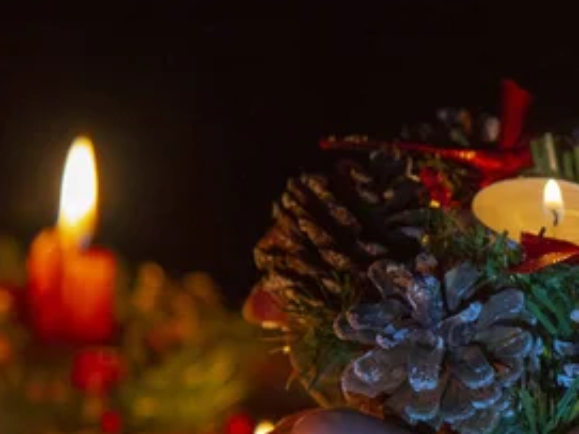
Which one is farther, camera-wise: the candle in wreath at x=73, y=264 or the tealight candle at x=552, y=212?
The candle in wreath is farther.

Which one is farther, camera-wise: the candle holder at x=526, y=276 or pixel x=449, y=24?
Pixel x=449, y=24 is farther.

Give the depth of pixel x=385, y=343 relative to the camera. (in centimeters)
Around 58.1 cm.

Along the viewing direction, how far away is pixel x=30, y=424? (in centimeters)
Approximately 76.8 cm.

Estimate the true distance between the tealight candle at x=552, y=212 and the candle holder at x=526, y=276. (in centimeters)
Just about 5.0 cm.

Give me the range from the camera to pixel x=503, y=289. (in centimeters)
About 58.1 cm from the camera.

